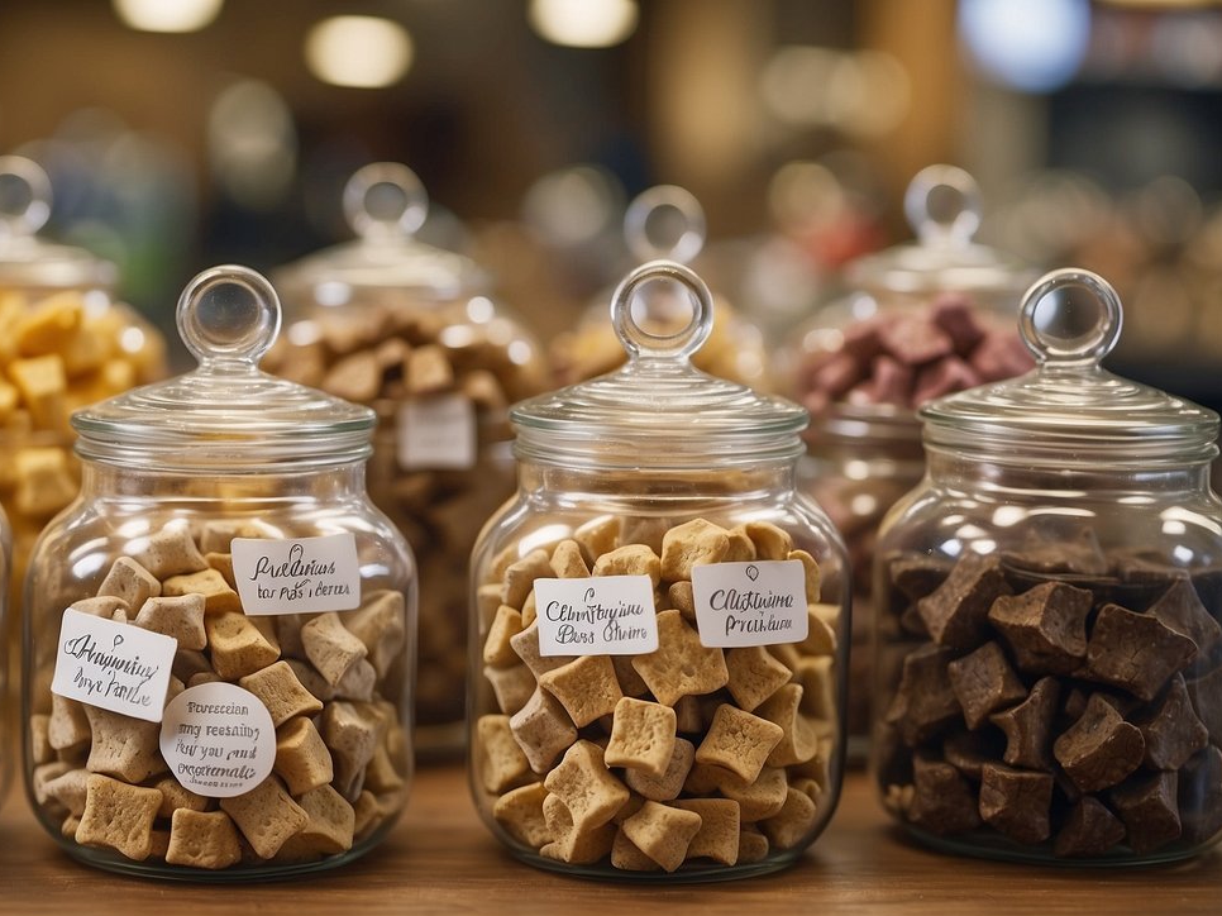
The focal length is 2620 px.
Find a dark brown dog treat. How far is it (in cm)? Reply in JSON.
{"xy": [1044, 628], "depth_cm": 104.0}
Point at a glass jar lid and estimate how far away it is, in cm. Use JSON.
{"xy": [1072, 394], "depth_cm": 108.3}
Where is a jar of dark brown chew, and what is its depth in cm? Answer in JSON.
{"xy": [1067, 615], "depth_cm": 104.6}
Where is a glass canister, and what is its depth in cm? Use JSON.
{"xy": [657, 621], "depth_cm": 103.0}
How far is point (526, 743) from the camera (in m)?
1.053
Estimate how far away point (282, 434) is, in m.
1.061
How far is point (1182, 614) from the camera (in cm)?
105.5
